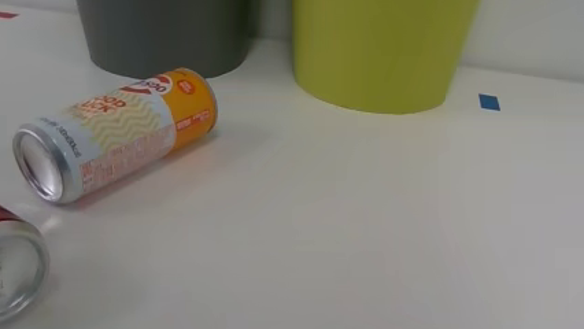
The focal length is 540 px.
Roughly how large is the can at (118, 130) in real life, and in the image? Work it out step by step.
Physical span ≈ 13.8 cm
Endpoints: (23, 173), (210, 90)
Span in the image = √((210 − 23)² + (173 − 90)²) = 205 px
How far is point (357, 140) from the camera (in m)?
0.446
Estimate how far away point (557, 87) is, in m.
0.600
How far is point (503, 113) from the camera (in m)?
0.525
